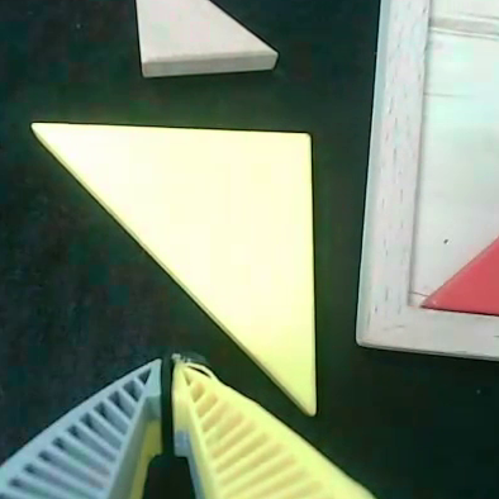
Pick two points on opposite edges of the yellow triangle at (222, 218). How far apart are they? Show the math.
Real size ≈ 4.9 cm
Opposite edges: (168, 272), (309, 135)
Apparent size = sqrt((309 - 168)^2 + (272 - 135)^2) = 197 px
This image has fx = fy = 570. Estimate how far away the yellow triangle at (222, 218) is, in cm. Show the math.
Distance from the camera = focal length * real size / apparent size = 570 * 4.9 / 197 = 14.2 cm
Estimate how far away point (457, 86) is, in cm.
14.7
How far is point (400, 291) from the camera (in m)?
0.139
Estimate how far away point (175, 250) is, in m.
0.141
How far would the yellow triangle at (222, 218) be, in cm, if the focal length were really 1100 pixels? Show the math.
Distance from the camera = focal length * real size / apparent size = 1100 * 4.9 / 197 = 27.4 cm
